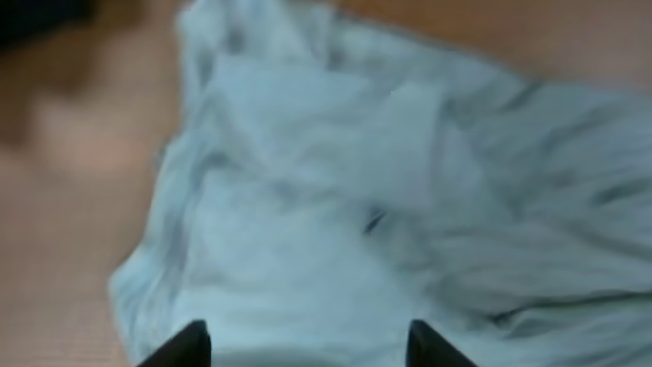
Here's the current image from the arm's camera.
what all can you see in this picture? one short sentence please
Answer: a crumpled light blue cloth on a brownish surface, two dark gripper tips at the bottom, and something black in the top left corner.
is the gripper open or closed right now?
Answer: it looks open
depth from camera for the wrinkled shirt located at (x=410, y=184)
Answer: 26.3 centimeters
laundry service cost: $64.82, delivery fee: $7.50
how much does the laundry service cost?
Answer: $64.82
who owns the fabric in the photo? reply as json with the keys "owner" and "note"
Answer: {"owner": null, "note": "can't tell who owns it from a photo"}
